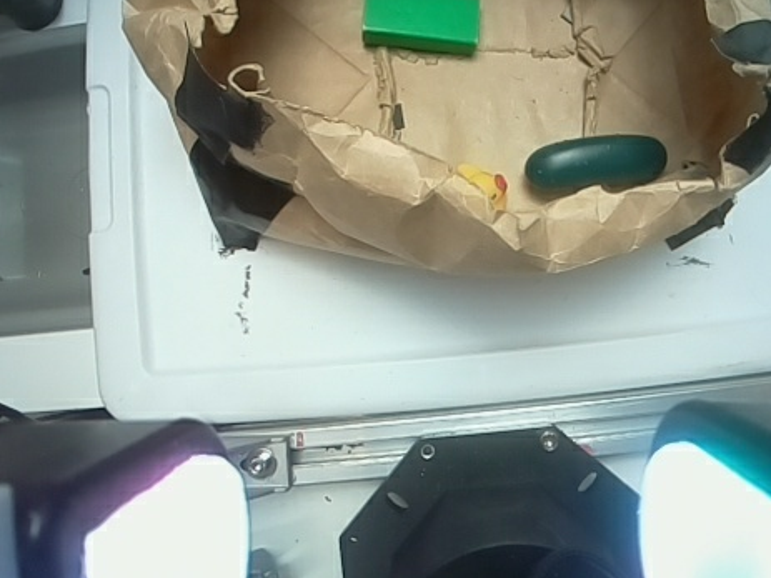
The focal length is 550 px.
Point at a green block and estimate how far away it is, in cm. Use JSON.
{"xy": [422, 19], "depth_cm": 29.6}
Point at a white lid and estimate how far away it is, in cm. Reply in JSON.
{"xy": [470, 325], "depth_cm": 30.3}
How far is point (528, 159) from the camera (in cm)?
28.4
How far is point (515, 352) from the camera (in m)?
0.302
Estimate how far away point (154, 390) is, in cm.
30.3
